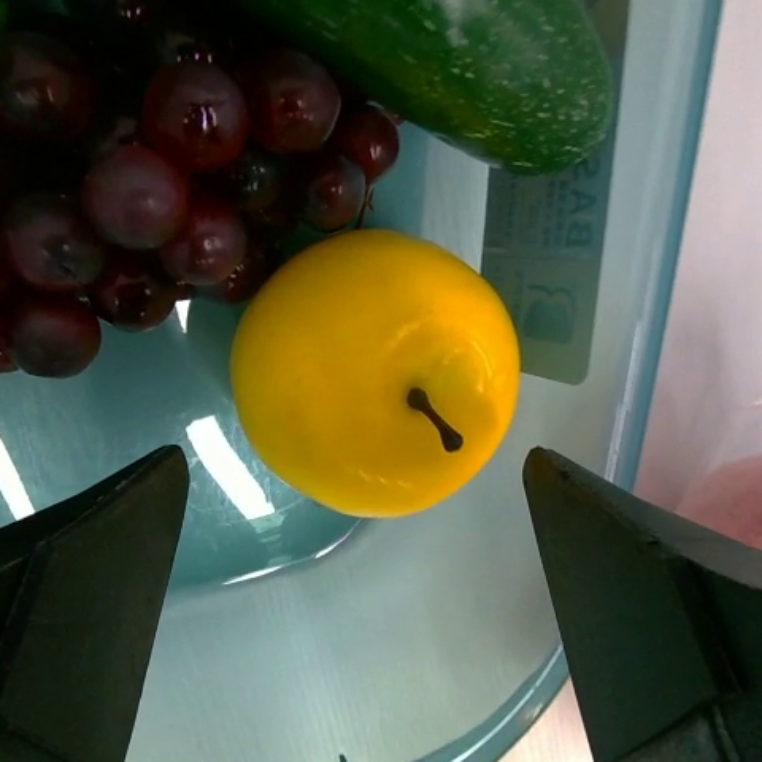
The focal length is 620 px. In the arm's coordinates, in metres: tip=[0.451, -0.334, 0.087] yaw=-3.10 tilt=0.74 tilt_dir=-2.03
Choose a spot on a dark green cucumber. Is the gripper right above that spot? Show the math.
Dark green cucumber: pixel (492, 64)
Going straight down, the gripper lands at: (353, 461)
Error right in the image ≈ 0.022 m
Error up in the image ≈ 0.088 m
Image right, in the arm's axes = (cos(yaw), sin(yaw)) = (cos(-3.10), sin(-3.10)) = (-0.999, -0.042)
Image up, in the arm's axes = (-sin(yaw), cos(yaw)) = (0.042, -0.999)
Move = error right · image right + error up · image up = 0.022 · (-0.999, -0.042) + 0.088 · (0.042, -0.999) = (-0.018, -0.089) m
New position = tip + move = (0.451, -0.334) + (-0.018, -0.089) = (0.433, -0.423) m
Distance to move = √((-0.018)² + (-0.089)²) = 0.091 m
Lined up (within 0.02 m)? 0.091 ≥ 0.02, so no
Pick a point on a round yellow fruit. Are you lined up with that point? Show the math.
Round yellow fruit: pixel (373, 373)
Going straight down, the gripper lands at: (353, 461)
Error right in the image ≈ 0.004 m
Error up in the image ≈ 0.022 m
Image right, in the arm's axes = (cos(yaw), sin(yaw)) = (cos(-3.10), sin(-3.10)) = (-0.999, -0.042)
Image up, in the arm's axes = (-sin(yaw), cos(yaw)) = (0.042, -0.999)
Move = error right · image right + error up · image up = 0.004 · (-0.999, -0.042) + 0.022 · (0.042, -0.999) = (-0.003, -0.022) m
New position = tip + move = (0.451, -0.334) + (-0.003, -0.022) = (0.448, -0.356) m
Distance to move = √((-0.003)² + (-0.022)²) = 0.022 m
Lined up (within 0.02 m)? 0.022 ≥ 0.02, so no
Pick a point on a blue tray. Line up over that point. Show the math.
Blue tray: pixel (334, 651)
Going straight down, the gripper lands at: (353, 461)
Error right in the image ≈ 0.021 m, ignoring height (the point only appears left of the landing spot because of the viewpoint)
Error up in the image ≈ -0.109 m
Image right, in the arm's axes = (cos(yaw), sin(yaw)) = (cos(-3.10), sin(-3.10)) = (-0.999, -0.042)
Image up, in the arm's axes = (-sin(yaw), cos(yaw)) = (0.042, -0.999)
Move = error right · image right + error up · image up = 0.021 · (-0.999, -0.042) + (-0.109) · (0.042, -0.999) = (-0.026, 0.108) m
New position = tip + move = (0.451, -0.334) + (-0.026, 0.108) = (0.425, -0.226) m
Distance to move = √((-0.026)² + 0.108²) = 0.111 m
Lined up before moving (within 0.02 m)? 0.111 ≥ 0.02, so no
